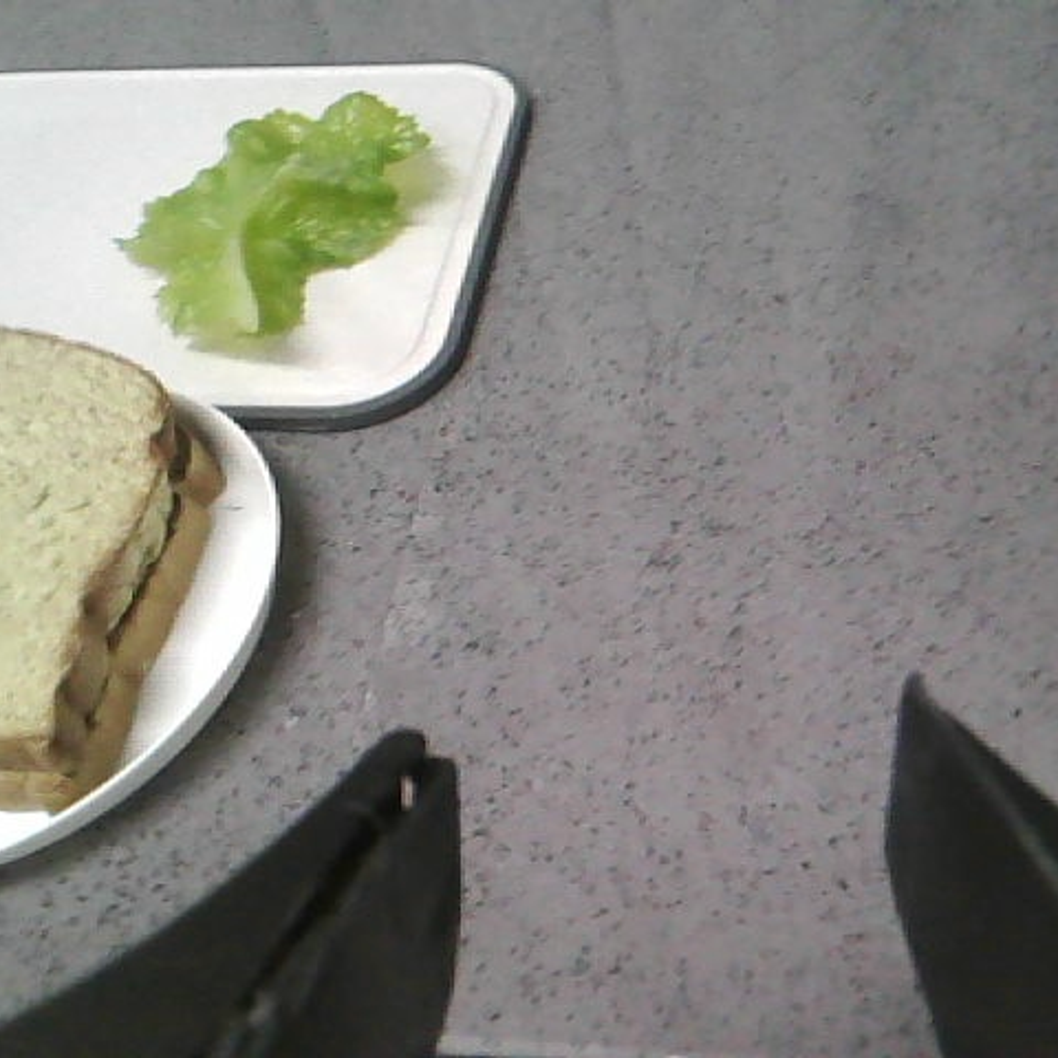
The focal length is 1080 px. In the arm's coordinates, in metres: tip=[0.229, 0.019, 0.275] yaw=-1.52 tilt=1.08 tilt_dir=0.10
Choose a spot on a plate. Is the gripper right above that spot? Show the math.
Plate: pixel (214, 638)
Spot straight below the gripper: below the image
Error right in the image ≈ -0.149 m
Error up in the image ≈ 0.133 m
Image right, in the arm's axes = (cos(yaw), sin(yaw)) = (cos(-1.52), sin(-1.52)) = (0.051, -0.999)
Image up, in the arm's axes = (-sin(yaw), cos(yaw)) = (0.999, 0.051)
Move = error right × image right + error up × image up = -0.149 × (0.051, -0.999) + 0.133 × (0.999, 0.051) = (0.125, 0.156) m
New position = tip + move = (0.229, 0.019) + (0.125, 0.156) = (0.354, 0.175) m
Length of the move = √(0.125² + 0.156²) = 0.200 m
Lined up (within 0.02 m)? 0.200 ≥ 0.02, so no
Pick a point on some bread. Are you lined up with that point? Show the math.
Bread: pixel (82, 490)
Spot straight below the gripper: below the image
Error right in the image ≈ -0.185 m
Error up in the image ≈ 0.166 m
Image right, in the arm's axes = (cos(yaw), sin(yaw)) = (cos(-1.52), sin(-1.52)) = (0.051, -0.999)
Image up, in the arm's axes = (-sin(yaw), cos(yaw)) = (0.999, 0.051)
Move = error right × image right + error up × image up = -0.185 × (0.051, -0.999) + 0.166 × (0.999, 0.051) = (0.156, 0.193) m
New position = tip + move = (0.229, 0.019) + (0.156, 0.193) = (0.385, 0.212) m
Length of the move = √(0.156² + 0.193²) = 0.248 m
Lined up (within 0.02 m)? 0.248 ≥ 0.02, so no
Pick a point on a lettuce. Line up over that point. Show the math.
Lettuce: pixel (303, 199)
Spot straight below the gripper: below the image
Error right in the image ≈ -0.155 m
Error up in the image ≈ 0.330 m
Image right, in the arm's axes = (cos(yaw), sin(yaw)) = (cos(-1.52), sin(-1.52)) = (0.051, -0.999)
Image up, in the arm's axes = (-sin(yaw), cos(yaw)) = (0.999, 0.051)
Move = error right × image right + error up × image up = -0.155 × (0.051, -0.999) + 0.330 × (0.999, 0.051) = (0.322, 0.172) m
New position = tip + move = (0.229, 0.019) + (0.322, 0.172) = (0.551, 0.191) m
Length of the move = √(0.322² + 0.172²) = 0.365 m
Lined up before moving (within 0.02 m)? 0.365 ≥ 0.02, so no
